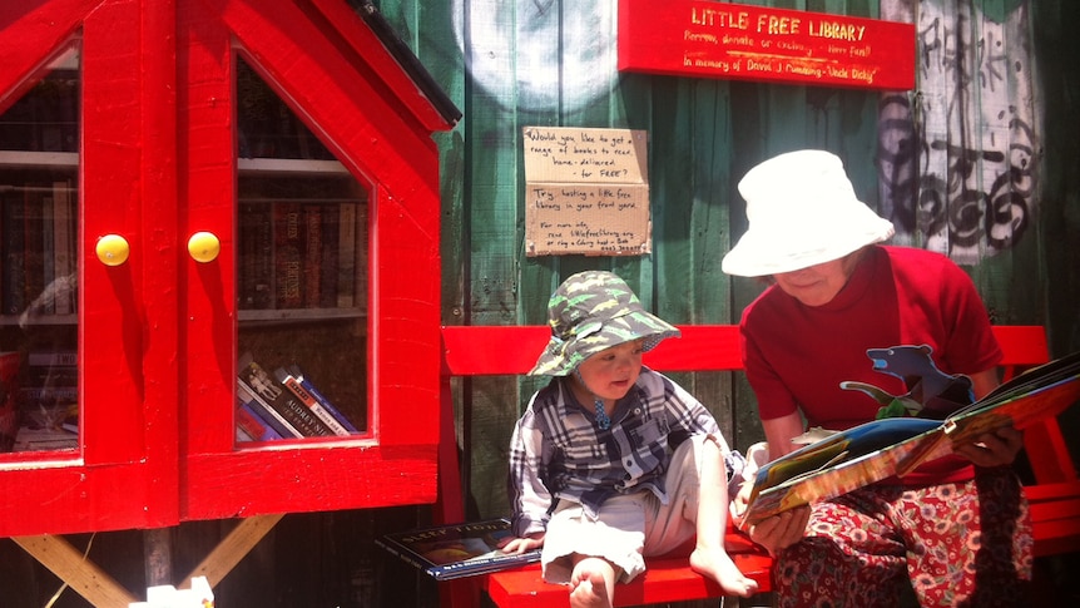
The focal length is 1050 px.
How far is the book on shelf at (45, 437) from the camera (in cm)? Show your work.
Opposite edges: (15, 439), (78, 439)
Actual span ≈ 12.5 cm
Span in pixels = 78 − 15 = 63 px
Depth = focal length × actual span ÷ span in pixels = 1050 × 12.5 ÷ 63 = 208.3 cm
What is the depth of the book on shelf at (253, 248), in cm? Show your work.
Opposite edges: (255, 200), (255, 309)
Actual span ≈ 22.7 cm
Span in pixels = 309 − 200 = 109 px
Depth = focal length × actual span ÷ span in pixels = 1050 × 22.7 ÷ 109 = 218.7 cm
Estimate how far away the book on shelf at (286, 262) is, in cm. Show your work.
Opposite edges: (288, 202), (289, 308)
Actual span ≈ 22.5 cm
Span in pixels = √((289 − 288)² + (308 − 202)²) = 106 px
Depth = focal length × actual span ÷ span in pixels = 1050 × 22.5 ÷ 106 = 222.9 cm
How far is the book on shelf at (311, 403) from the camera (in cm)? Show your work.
Opposite edges: (280, 368), (350, 435)
Actual span ≈ 20.8 cm
Span in pixels = √((350 − 280)² + (435 − 368)²) = 97 px
Depth = focal length × actual span ÷ span in pixels = 1050 × 20.8 ÷ 97 = 225.2 cm
